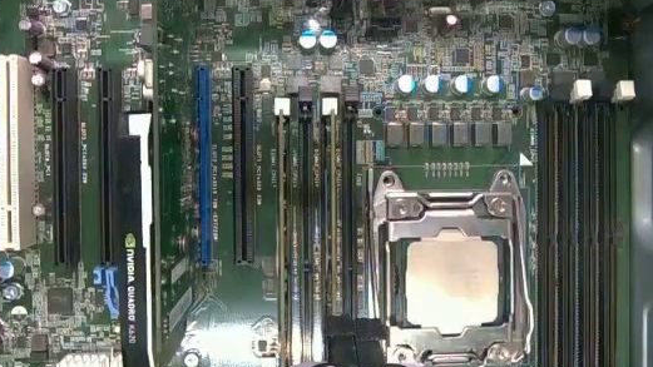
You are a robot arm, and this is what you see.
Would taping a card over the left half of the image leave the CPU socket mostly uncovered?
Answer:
yes
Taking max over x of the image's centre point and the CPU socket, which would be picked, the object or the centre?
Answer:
the object
